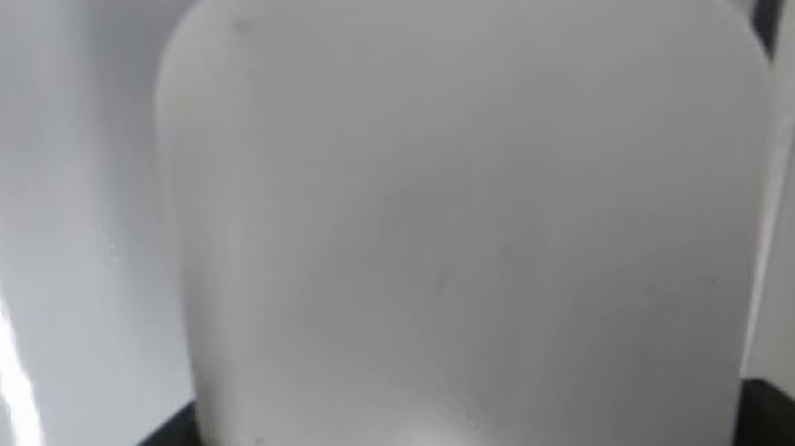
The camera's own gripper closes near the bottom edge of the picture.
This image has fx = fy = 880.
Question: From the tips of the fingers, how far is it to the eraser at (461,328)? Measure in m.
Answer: 0.031

